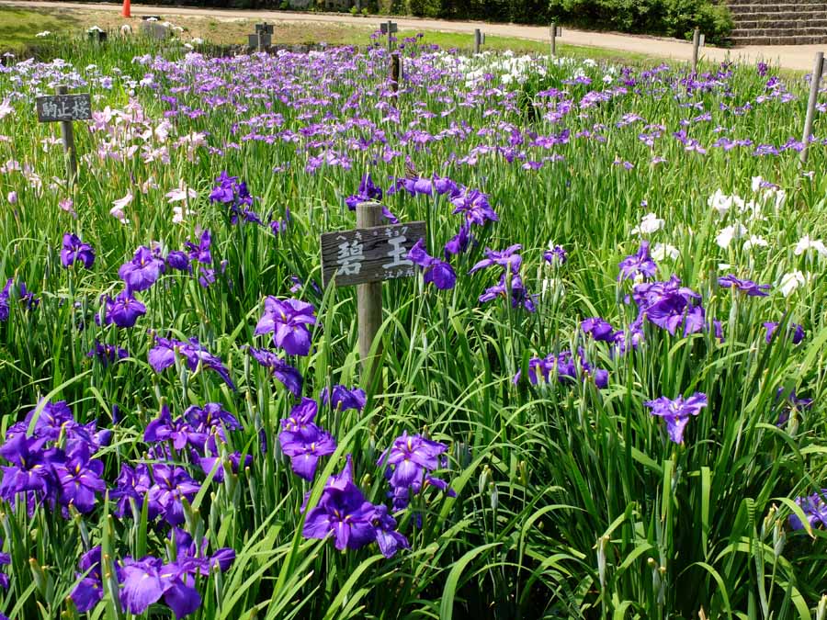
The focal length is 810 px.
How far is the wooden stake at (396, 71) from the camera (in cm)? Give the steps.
Opposite edges: (396, 51), (395, 92)
True size ≈ 37.5 cm
Size in the image = √((396 - 395)² + (92 - 51)²) = 41 px
Depth = focal length × true size / size in the image = 810 × 37.5 / 41 = 740.9 cm
